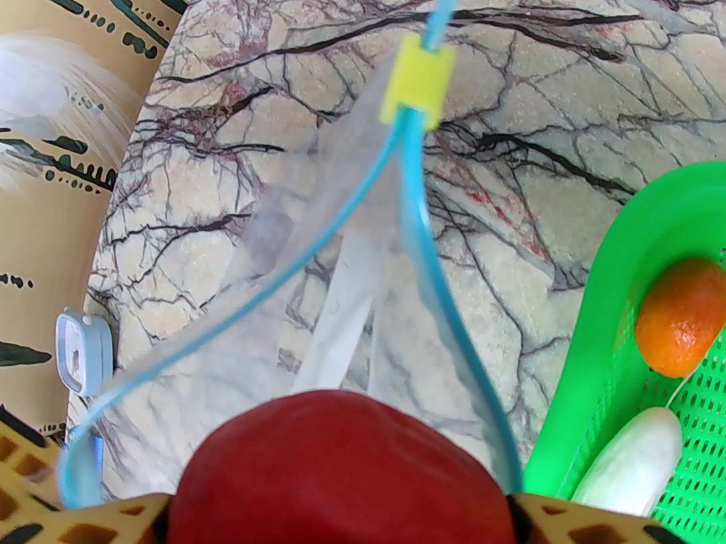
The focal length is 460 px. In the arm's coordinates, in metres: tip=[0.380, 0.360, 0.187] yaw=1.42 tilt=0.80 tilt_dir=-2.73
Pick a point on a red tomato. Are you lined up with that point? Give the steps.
Red tomato: pixel (340, 496)
Going straight down, the gripper lands at: (356, 490)
Error right in the picture ≈ 0.009 m (as if seen from straight overhead; perspective puts the point's pixel left of the landing spot)
Error up in the picture ≈ 0.007 m
Picture right, in the arm's axes = (cos(yaw), sin(yaw)) = (cos(1.42), sin(1.42)) = (0.150, 0.989)
Picture up, in the arm's axes = (-sin(yaw), cos(yaw)) = (-0.989, 0.150)
Move = error right · picture right + error up · picture up = 0.009 · (0.150, 0.989) + 0.007 · (-0.989, 0.150) = (-0.006, 0.010) m
Goal = tip + move = (0.380, 0.360) + (-0.006, 0.010) = (0.374, 0.370) m
Distance to move = √((-0.006)² + 0.010²) = 0.012 m
Lined up (within 0.02 m)? 0.012 < 0.02, so yes
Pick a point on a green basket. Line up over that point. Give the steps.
Green basket: pixel (604, 293)
Going straight down, the gripper lands at: (356, 490)
Error right in the picture ≈ 0.056 m
Error up in the picture ≈ 0.048 m
Picture right, in the arm's axes = (cos(yaw), sin(yaw)) = (cos(1.42), sin(1.42)) = (0.150, 0.989)
Picture up, in the arm's axes = (-sin(yaw), cos(yaw)) = (-0.989, 0.150)
Move = error right · picture right + error up · picture up = 0.056 · (0.150, 0.989) + 0.048 · (-0.989, 0.150) = (-0.039, 0.063) m
Goal = tip + move = (0.380, 0.360) + (-0.039, 0.063) = (0.341, 0.423) m
Distance to move = √((-0.039)² + 0.063²) = 0.074 m
Lined up before moving (within 0.02 m)? 0.074 ≥ 0.02, so no
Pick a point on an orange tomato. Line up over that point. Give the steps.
Orange tomato: pixel (682, 316)
Going straight down, the gripper lands at: (356, 490)
Error right in the picture ≈ 0.098 m
Error up in the picture ≈ 0.036 m
Picture right, in the arm's axes = (cos(yaw), sin(yaw)) = (cos(1.42), sin(1.42)) = (0.150, 0.989)
Picture up, in the arm's axes = (-sin(yaw), cos(yaw)) = (-0.989, 0.150)
Move = error right · picture right + error up · picture up = 0.098 · (0.150, 0.989) + 0.036 · (-0.989, 0.150) = (-0.021, 0.102) m
Goal = tip + move = (0.380, 0.360) + (-0.021, 0.102) = (0.359, 0.462) m
Distance to move = √((-0.021)² + 0.102²) = 0.104 m
Lined up before moving (within 0.02 m)? 0.104 ≥ 0.02, so no
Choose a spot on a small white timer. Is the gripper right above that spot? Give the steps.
Small white timer: pixel (80, 350)
Going straight down, the gripper lands at: (356, 490)
Error right in the picture ≈ -0.417 m
Error up in the picture ≈ 0.020 m
Picture right, in the arm's axes = (cos(yaw), sin(yaw)) = (cos(1.42), sin(1.42)) = (0.150, 0.989)
Picture up, in the arm's axes = (-sin(yaw), cos(yaw)) = (-0.989, 0.150)
Move = error right · picture right + error up · picture up = -0.417 · (0.150, 0.989) + 0.020 · (-0.989, 0.150) = (-0.082, -0.409) m
Goal = tip + move = (0.380, 0.360) + (-0.082, -0.409) = (0.298, -0.049) m
Distance to move = √((-0.082)² + (-0.409)²) = 0.417 m
Lined up (within 0.02 m)? 0.417 ≥ 0.02, so no
